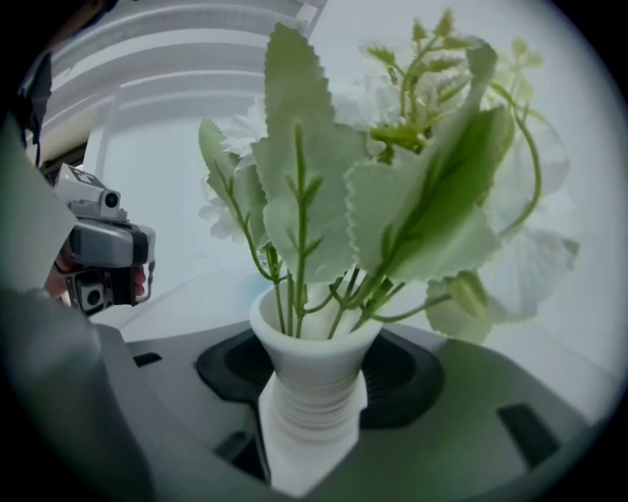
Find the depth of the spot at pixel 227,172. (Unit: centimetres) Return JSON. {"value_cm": 6}
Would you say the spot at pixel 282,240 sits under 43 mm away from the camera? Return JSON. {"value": false}
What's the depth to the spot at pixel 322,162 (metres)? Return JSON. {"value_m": 0.04}
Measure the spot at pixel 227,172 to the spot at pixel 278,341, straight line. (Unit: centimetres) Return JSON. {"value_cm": 9}
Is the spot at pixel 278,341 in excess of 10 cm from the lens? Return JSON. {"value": false}
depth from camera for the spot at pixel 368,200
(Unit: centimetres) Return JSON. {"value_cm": 4}
